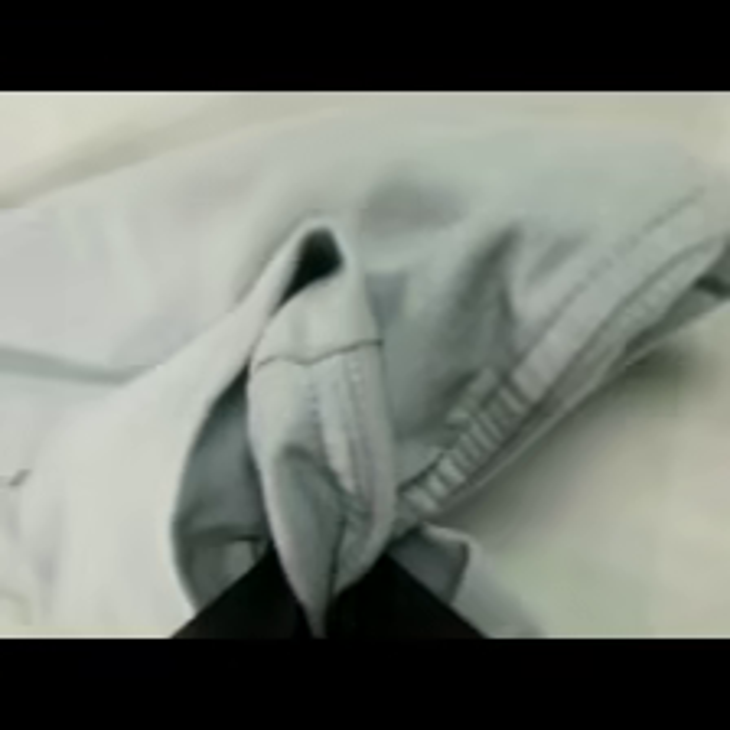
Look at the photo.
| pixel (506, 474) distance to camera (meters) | 0.182 |
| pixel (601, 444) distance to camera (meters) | 0.171 |
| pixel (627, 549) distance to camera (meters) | 0.173 |
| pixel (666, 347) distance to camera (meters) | 0.157 |
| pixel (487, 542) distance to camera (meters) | 0.188 |
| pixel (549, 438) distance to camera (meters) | 0.175 |
